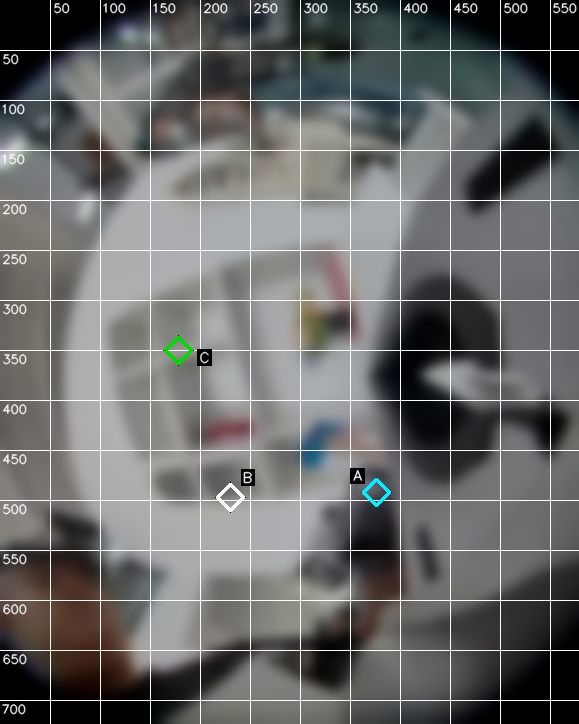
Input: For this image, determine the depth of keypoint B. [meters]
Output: 0.611
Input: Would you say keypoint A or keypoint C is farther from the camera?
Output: keypoint C
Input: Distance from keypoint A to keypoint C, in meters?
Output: 0.721
